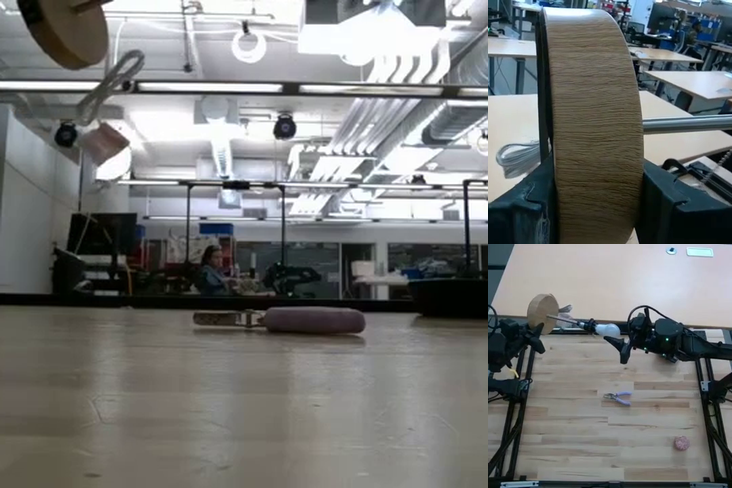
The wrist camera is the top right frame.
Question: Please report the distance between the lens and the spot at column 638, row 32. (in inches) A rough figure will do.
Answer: 186 in

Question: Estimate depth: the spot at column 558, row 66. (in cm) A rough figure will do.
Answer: 8 cm

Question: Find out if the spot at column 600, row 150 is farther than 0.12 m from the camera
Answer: nope

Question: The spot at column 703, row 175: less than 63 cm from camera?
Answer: nope

